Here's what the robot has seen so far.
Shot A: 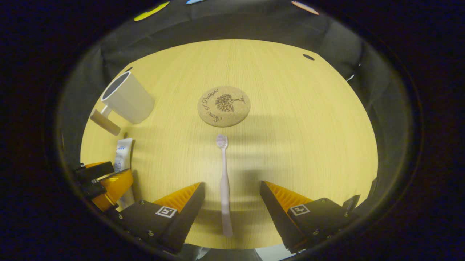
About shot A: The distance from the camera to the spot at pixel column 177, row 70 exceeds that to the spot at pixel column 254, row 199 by 0.113 meters.
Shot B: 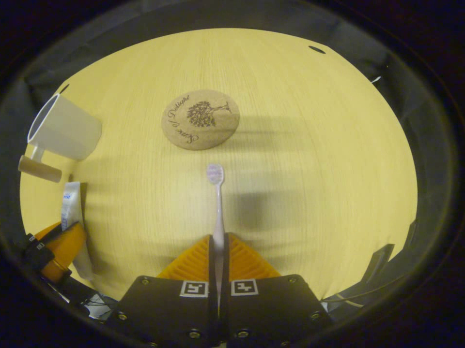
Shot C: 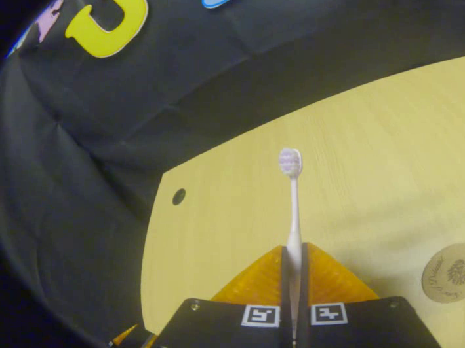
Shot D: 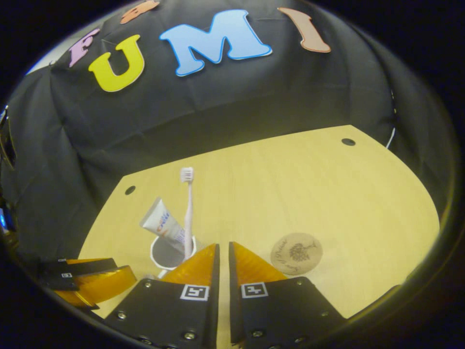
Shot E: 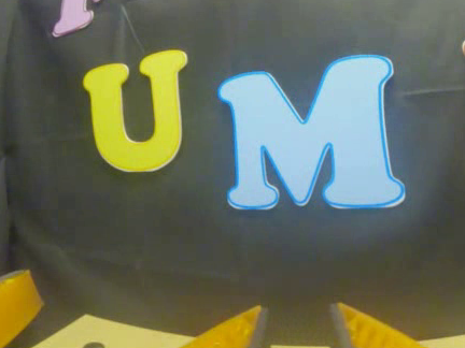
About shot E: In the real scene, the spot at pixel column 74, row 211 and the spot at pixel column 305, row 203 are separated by 0.611 meters, point to point.
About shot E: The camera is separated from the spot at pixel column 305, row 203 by 0.621 meters.
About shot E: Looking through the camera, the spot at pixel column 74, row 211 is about 0.876 meters away.
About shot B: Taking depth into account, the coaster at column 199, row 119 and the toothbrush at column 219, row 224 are 0.139 meters apart.
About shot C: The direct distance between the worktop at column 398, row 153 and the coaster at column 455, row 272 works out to 0.229 meters.
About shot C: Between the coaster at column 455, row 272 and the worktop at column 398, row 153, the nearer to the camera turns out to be the coaster.
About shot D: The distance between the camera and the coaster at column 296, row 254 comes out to 0.211 meters.
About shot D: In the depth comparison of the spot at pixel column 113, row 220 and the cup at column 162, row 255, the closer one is the cup at column 162, row 255.
